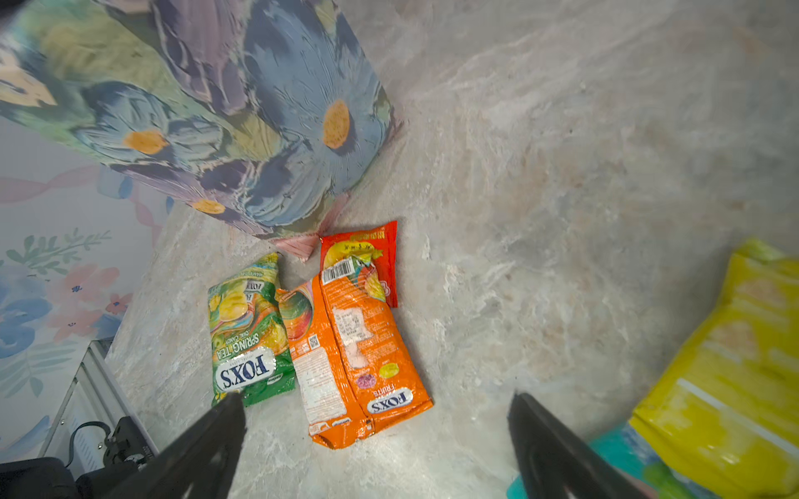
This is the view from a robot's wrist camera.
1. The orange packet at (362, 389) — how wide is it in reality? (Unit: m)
It's about 0.114 m across.
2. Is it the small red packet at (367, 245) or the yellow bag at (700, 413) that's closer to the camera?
It's the yellow bag.
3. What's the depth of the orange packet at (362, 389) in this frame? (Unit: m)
Looks like 0.255 m.
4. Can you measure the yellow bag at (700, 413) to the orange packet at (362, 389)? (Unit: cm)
It's about 21.7 cm.
